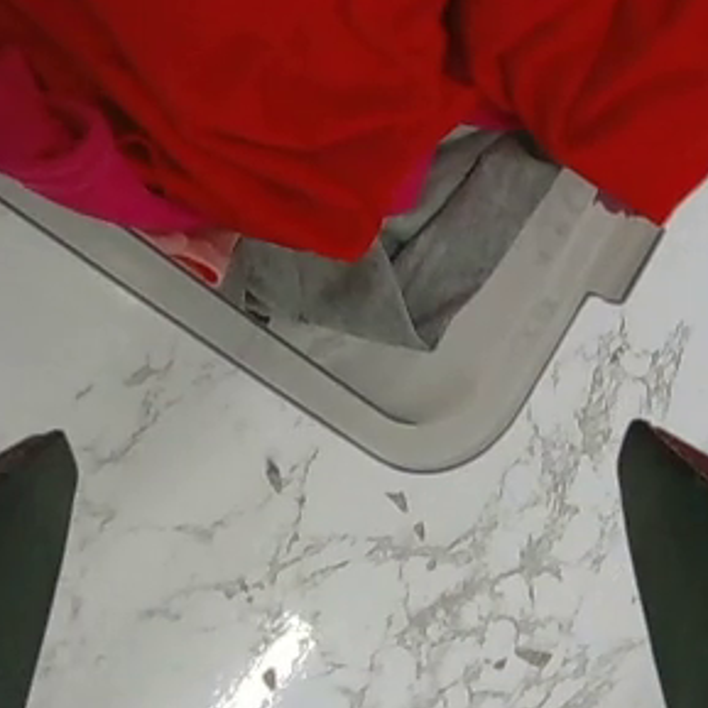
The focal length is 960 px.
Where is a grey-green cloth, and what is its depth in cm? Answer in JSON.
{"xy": [400, 295], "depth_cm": 33.8}
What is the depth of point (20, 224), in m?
0.319
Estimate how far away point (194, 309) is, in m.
0.261
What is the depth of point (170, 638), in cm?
36.9
